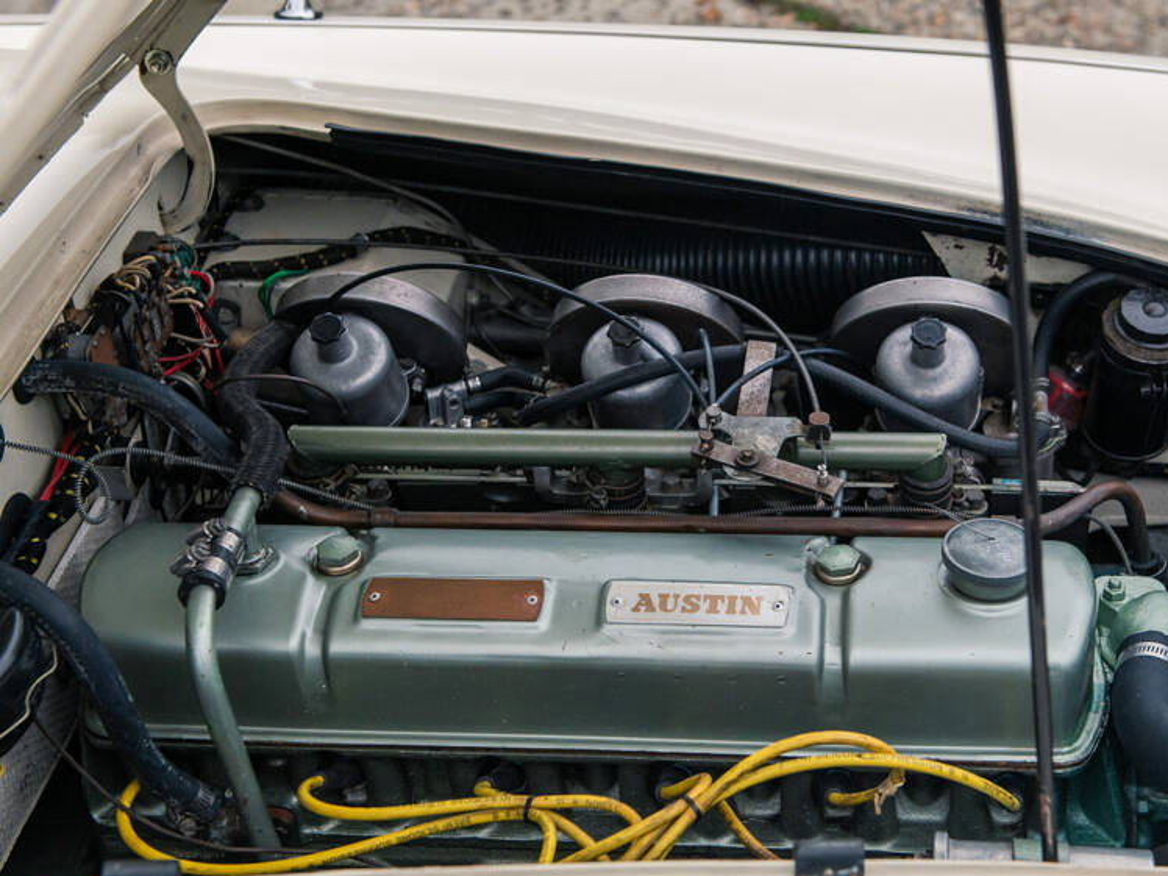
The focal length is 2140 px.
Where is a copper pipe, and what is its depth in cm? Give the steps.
Pixel: (720, 525)
Endpoints: (277, 506), (1139, 519)
Size in the image = sqrt((1139 - 277)^2 + (519 - 506)^2) = 862 px
Real size: about 53.8 cm
Depth = focal length * real size / size in the image = 2140 * 53.8 / 862 = 133.6 cm
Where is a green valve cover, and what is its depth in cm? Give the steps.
Pixel: (606, 642)
Endpoints: (83, 611), (1098, 665)
Size in the image = sqrt((1098 - 83)^2 + (665 - 611)^2) = 1016 px
Real size: about 60.4 cm
Depth = focal length * real size / size in the image = 2140 * 60.4 / 1016 = 127.2 cm
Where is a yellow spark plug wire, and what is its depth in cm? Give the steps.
Pixel: (628, 836)
Endpoints: (141, 854), (1009, 792)
Size in the image = sqrt((1009 - 141)^2 + (854 - 792)^2) = 870 px
Real size: about 49.9 cm
Depth = focal length * real size / size in the image = 2140 * 49.9 / 870 = 122.7 cm
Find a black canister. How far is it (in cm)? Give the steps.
Pixel: (1140, 375)
Endpoints: (1118, 462), (1160, 289)
Size in the image = sqrt((1160 - 1118)^2 + (462 - 289)^2) = 178 px
Real size: about 11.9 cm
Depth = focal length * real size / size in the image = 2140 * 11.9 / 178 = 143.1 cm
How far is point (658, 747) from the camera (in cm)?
128.0
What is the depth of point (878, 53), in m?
1.638
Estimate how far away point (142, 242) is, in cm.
142.5
